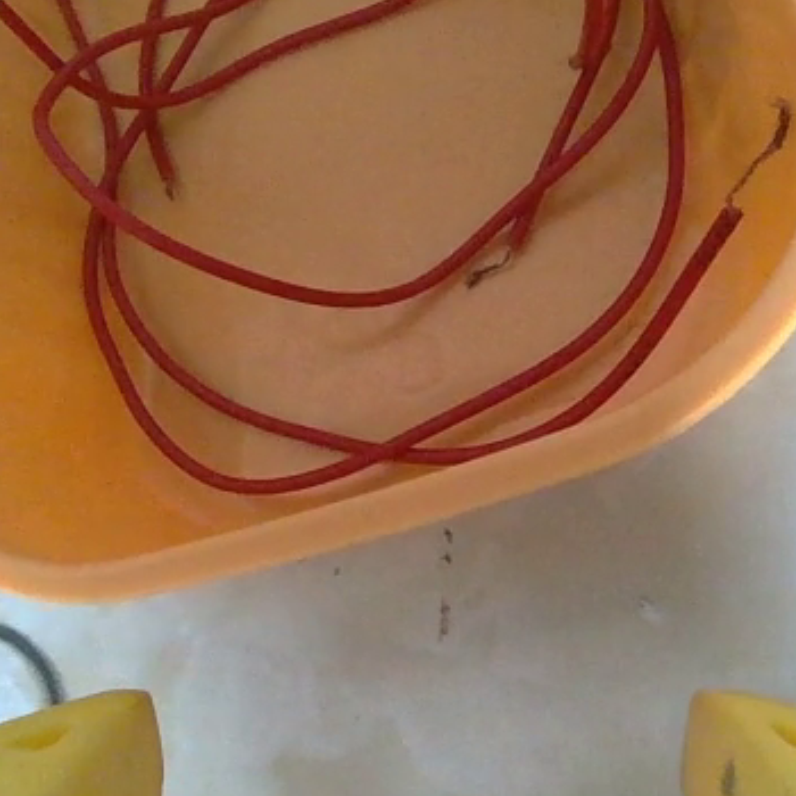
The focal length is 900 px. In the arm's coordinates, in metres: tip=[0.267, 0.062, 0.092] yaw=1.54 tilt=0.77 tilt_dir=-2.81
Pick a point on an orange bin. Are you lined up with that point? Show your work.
Orange bin: at (371, 526)
Going straight down, the gripper lands at: (559, 690)
Offset right in the image: about -0.013 m
Offset up in the image: about 0.025 m
Image right, in the arm's axes = (cos(yaw), sin(yaw)) = (cos(1.54), sin(1.54)) = (0.031, 1.000)
Image up, in the arm's axes = (-sin(yaw), cos(yaw)) = (-1.000, 0.031)
Move = offset right * image right + offset up * image up = -0.013 * (0.031, 1.000) + 0.025 * (-1.000, 0.031) = (-0.025, -0.012) m
Target = tip + move = (0.267, 0.062) + (-0.025, -0.012) = (0.242, 0.050) m
Length of the move = sqrt((-0.025)^2 + (-0.012)^2) = 0.028 m
Lined up (within 0.02 m)? 0.028 >= 0.02, so no
